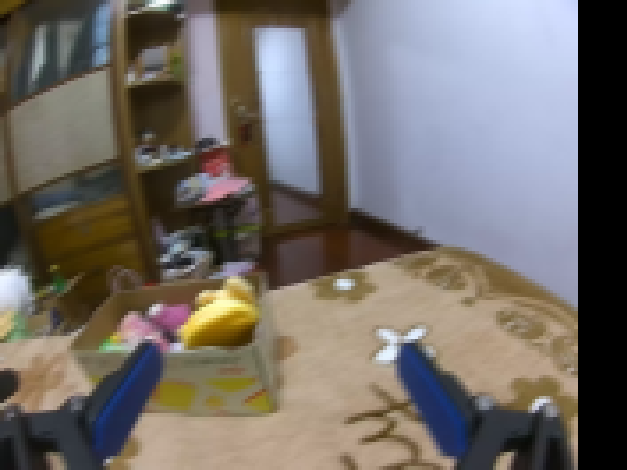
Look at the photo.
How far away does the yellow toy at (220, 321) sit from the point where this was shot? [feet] Close to 0.8 ft.
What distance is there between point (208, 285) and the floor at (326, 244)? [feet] They're about 5.5 ft apart.
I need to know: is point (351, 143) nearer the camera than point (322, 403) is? No
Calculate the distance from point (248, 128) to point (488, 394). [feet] 6.4 ft or so.
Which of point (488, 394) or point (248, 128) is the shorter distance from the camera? Going with point (488, 394).
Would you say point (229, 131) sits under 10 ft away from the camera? Yes
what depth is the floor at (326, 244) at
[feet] Looks like 6.5 ft.
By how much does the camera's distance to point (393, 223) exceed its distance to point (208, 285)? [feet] I'd say 5.1 ft.
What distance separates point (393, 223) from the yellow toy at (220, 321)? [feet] 6.1 ft or so.
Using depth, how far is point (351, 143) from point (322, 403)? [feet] Straight line: 7.2 ft.
